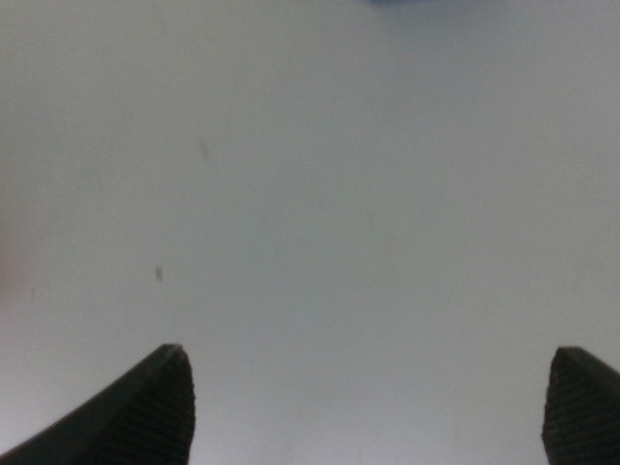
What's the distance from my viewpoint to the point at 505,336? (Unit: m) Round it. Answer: 0.23 m.
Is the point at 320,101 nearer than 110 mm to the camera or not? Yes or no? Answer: No.
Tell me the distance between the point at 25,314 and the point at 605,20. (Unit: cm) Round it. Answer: 29 cm.
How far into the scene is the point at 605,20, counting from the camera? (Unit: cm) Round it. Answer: 20 cm.
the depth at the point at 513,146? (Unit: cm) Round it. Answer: 22 cm.
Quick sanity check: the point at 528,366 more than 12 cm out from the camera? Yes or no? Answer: Yes.
